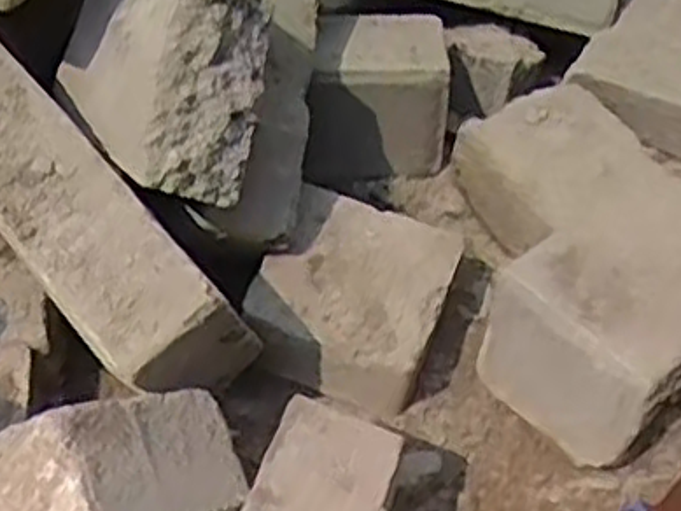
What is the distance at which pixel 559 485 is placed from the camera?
0.591 meters

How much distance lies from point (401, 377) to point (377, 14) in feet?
0.802

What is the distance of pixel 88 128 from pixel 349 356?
18.8 cm

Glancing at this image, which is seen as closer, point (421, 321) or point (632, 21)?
point (421, 321)

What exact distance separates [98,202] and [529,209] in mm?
282

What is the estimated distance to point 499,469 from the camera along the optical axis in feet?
1.949

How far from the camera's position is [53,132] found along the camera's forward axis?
50.8cm

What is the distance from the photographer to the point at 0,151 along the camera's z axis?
0.508 meters

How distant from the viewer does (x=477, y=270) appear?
683 millimetres

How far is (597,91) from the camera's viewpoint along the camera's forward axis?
71.8cm

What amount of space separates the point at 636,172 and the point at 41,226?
376 mm

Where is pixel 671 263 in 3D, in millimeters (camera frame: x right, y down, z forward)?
(195, 5, 601)

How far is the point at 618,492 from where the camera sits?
578 millimetres

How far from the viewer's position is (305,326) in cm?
57.8

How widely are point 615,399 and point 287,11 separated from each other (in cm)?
28.6

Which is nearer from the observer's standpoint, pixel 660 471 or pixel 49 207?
pixel 49 207

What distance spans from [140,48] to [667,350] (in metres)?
0.315

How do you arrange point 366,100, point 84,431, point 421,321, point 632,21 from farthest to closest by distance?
point 632,21
point 366,100
point 421,321
point 84,431

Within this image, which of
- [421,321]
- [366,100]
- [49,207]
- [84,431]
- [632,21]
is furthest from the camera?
[632,21]

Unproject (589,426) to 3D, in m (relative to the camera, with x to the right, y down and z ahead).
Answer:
(0.138, 0.095, 0.567)

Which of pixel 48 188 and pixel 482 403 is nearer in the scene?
pixel 48 188

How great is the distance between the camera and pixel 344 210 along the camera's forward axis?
2.056ft

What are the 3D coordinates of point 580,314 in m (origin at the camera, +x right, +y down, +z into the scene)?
(0.128, 0.031, 0.545)
